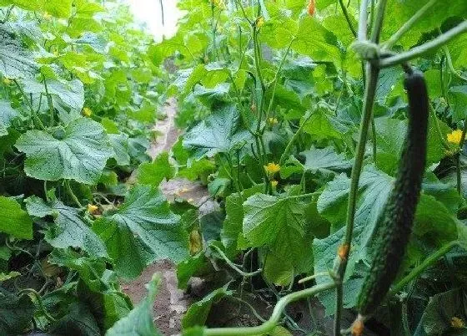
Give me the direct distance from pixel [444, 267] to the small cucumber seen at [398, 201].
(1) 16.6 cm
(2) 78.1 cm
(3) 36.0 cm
3
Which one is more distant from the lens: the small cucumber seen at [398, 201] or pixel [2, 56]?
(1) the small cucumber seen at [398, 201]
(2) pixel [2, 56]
2
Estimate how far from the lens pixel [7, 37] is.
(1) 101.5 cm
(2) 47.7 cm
1
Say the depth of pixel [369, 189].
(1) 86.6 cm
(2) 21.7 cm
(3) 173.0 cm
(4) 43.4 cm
1
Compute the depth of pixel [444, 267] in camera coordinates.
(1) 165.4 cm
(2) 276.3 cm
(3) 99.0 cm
3
